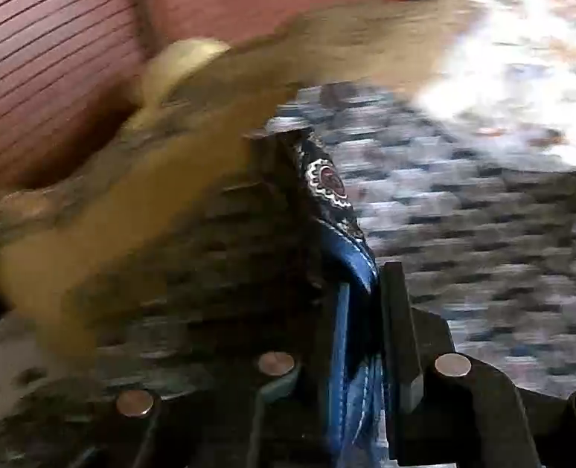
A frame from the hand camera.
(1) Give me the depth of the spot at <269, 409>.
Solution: Around 0.076 meters.
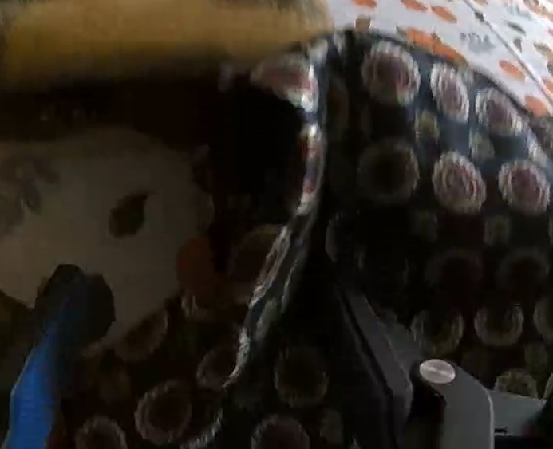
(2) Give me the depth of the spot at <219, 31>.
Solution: Around 0.137 meters.
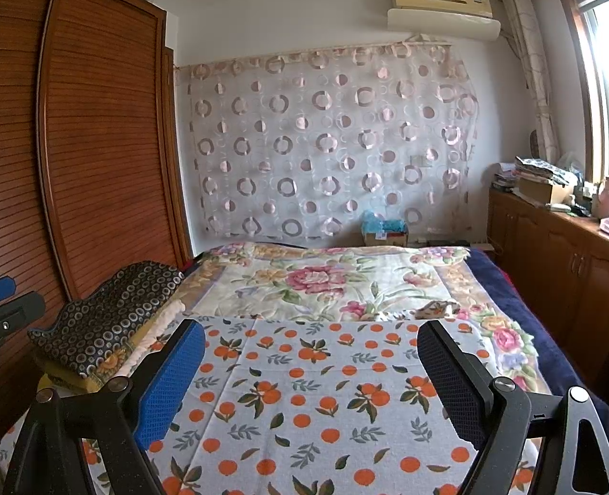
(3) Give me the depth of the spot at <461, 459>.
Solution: Around 0.227 meters.
